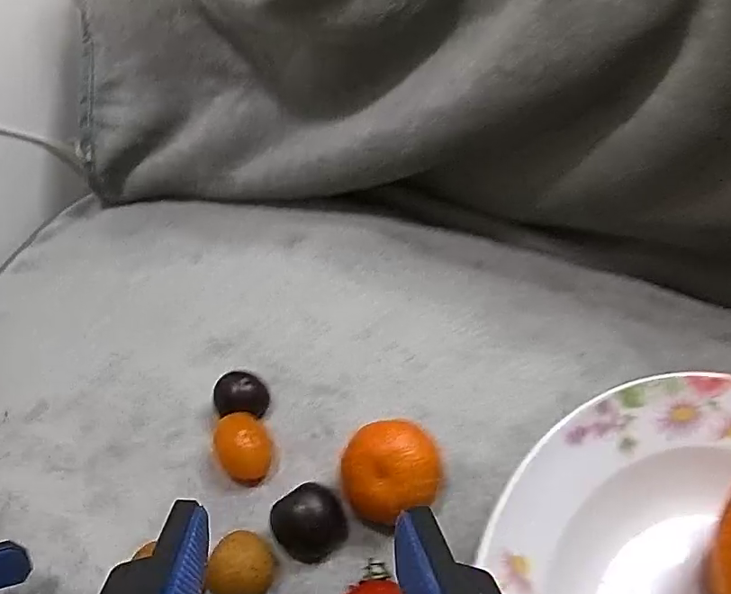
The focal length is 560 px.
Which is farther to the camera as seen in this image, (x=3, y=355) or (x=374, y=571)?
(x=3, y=355)

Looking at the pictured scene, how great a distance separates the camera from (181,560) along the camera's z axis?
0.292ft

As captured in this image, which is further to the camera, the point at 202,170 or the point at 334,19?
the point at 202,170

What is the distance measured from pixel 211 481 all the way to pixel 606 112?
0.237 metres

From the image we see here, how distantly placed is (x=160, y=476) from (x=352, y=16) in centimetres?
23.9

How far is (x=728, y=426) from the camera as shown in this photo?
6.92 inches

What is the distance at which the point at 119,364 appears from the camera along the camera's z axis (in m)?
0.273

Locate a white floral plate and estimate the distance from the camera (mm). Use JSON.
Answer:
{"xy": [634, 531], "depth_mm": 168}

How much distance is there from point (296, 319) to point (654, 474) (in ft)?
0.596

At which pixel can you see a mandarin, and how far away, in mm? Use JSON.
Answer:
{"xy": [391, 471], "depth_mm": 178}

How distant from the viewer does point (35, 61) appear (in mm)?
364

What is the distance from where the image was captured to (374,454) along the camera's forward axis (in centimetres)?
18.2

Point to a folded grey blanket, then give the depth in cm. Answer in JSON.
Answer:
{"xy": [517, 34], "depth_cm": 22.4}

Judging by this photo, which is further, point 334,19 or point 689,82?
point 334,19

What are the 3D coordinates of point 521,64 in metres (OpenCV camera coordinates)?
(0.071, -0.105, 0.227)

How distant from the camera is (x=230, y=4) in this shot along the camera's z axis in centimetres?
27.8

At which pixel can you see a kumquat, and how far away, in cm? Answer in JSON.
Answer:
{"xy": [244, 445], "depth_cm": 20.7}

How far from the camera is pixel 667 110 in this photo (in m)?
0.203

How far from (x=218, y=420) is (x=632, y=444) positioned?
175 millimetres

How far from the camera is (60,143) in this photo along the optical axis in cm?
40.7

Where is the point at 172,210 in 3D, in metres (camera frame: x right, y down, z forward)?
(-0.136, -0.065, 0.378)
